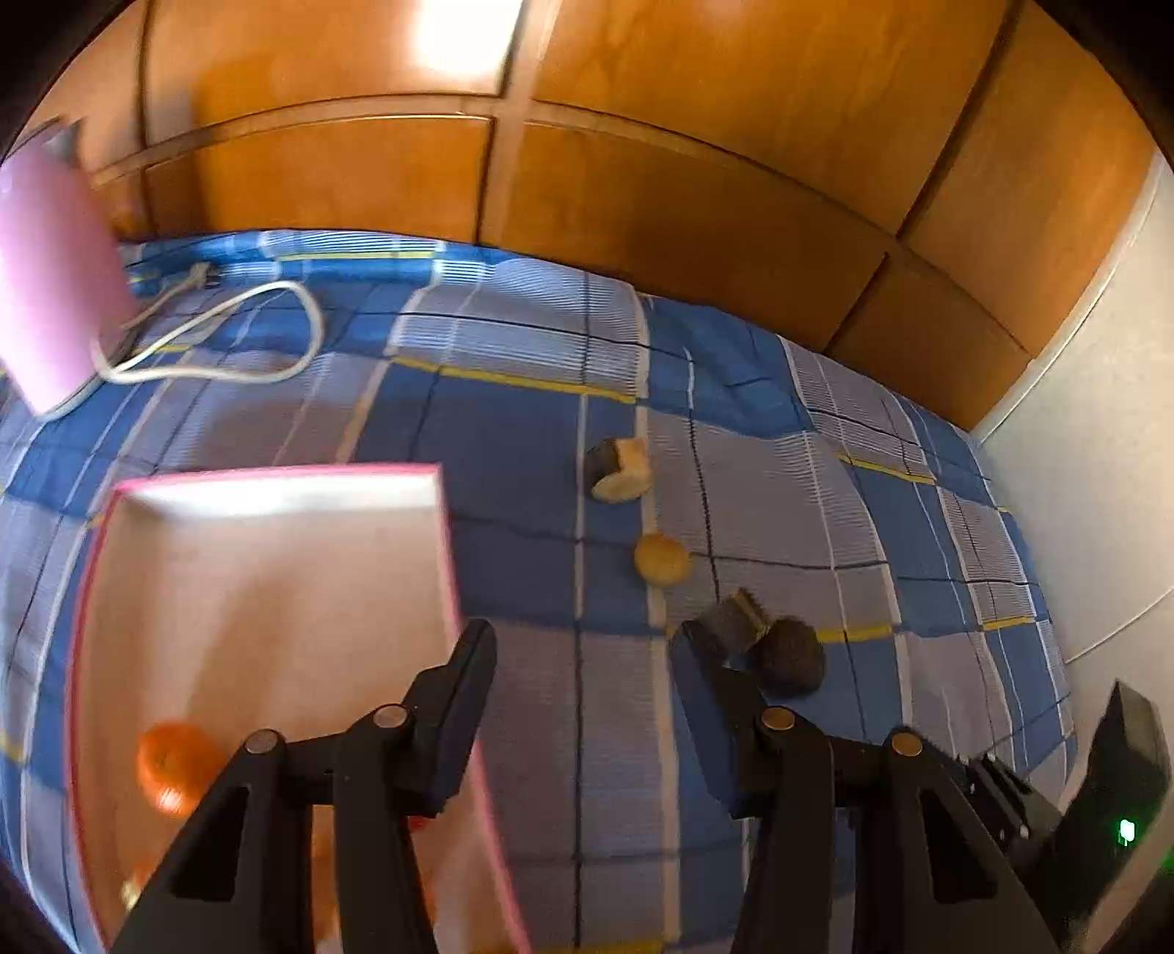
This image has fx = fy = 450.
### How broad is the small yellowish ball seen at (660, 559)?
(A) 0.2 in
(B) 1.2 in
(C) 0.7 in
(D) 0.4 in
B

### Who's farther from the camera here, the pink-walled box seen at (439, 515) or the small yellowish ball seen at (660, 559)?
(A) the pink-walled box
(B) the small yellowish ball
B

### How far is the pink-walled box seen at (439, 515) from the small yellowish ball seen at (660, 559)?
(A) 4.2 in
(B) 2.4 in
A

